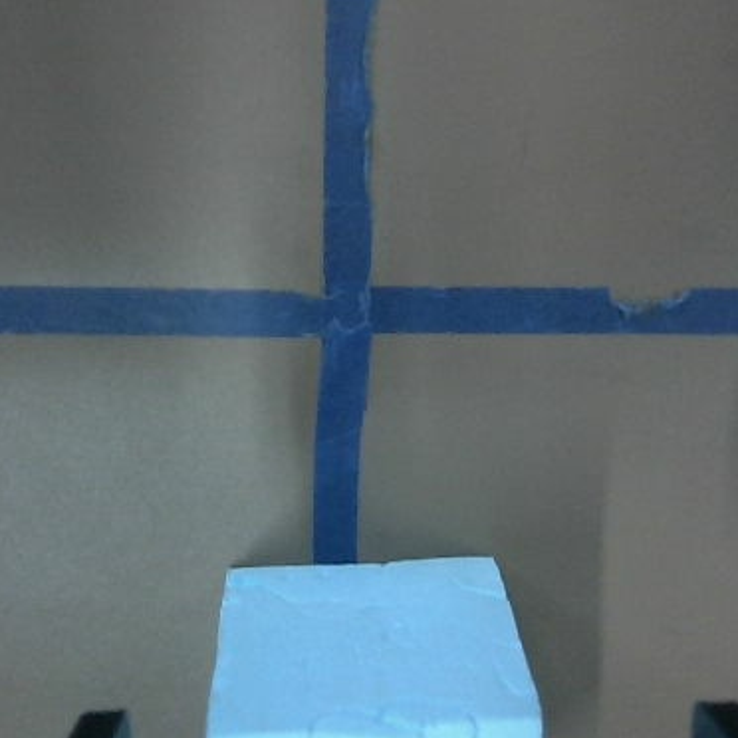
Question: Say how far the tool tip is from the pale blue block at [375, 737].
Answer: 0.8 cm

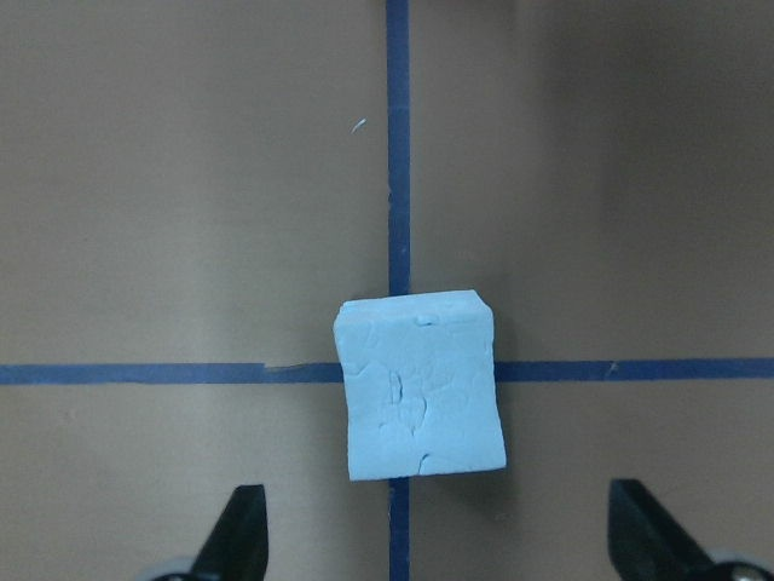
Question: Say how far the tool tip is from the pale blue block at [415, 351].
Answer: 5.7 cm

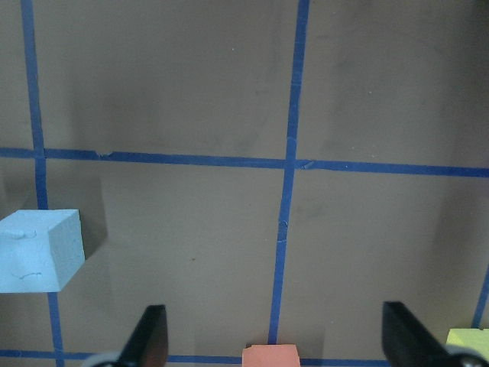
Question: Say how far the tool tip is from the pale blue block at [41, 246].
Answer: 23.8 cm

